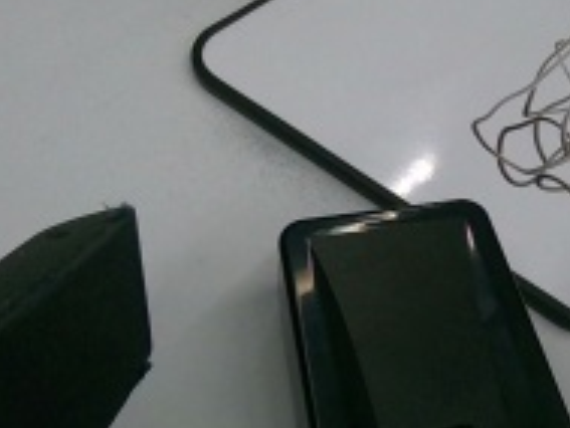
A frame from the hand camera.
1. How far away from the viewer does the eraser at [432, 384] sit?
0.125m
2. What distance is the whiteboard at [432, 7] from the camera at?
0.237m
3. Depth to the point at [49, 215], please.
0.188m
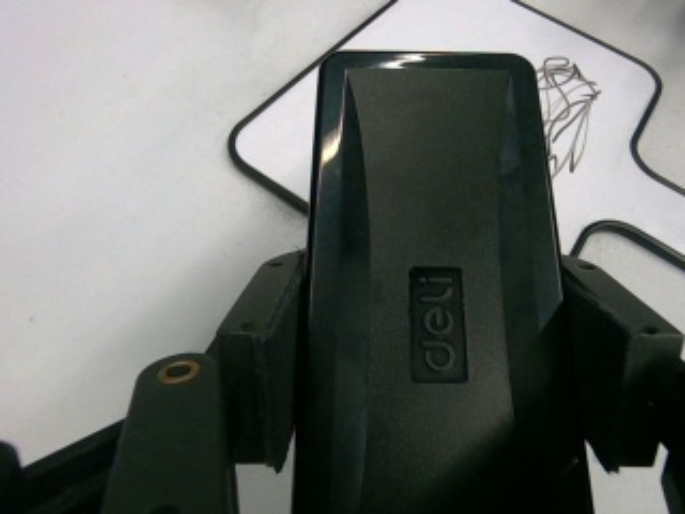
4. How far away from the viewer does the point at [309, 37] sit?
0.264m
5. What distance is the point at [206, 208] from the camera at?
0.206m
6. Depth to the point at [61, 131], please.
0.224m
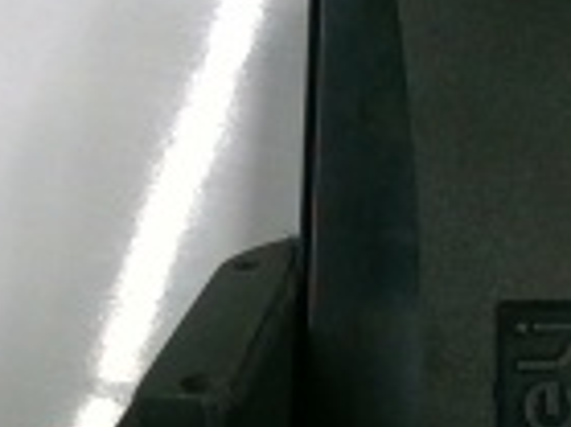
7. How far away from the viewer does the black eraser at [531, 268] sit?
0.077m
8. What distance is the point at [486, 141] from the camera at?
0.081m
9. Depth to the point at [326, 174], please.
0.083m
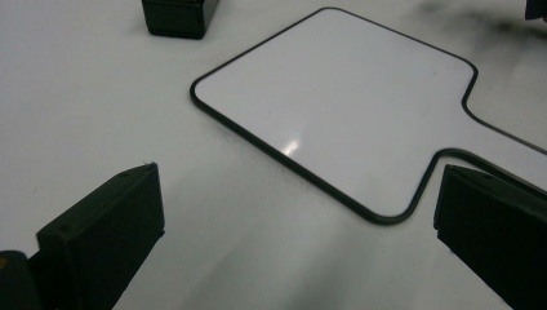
10. How far away from the viewer does the box at [176, 17] sit?
0.226m
11. What distance is the point at [323, 140] from the camera at?
0.177m
12. Depth to the board at [336, 109], please.
0.196m
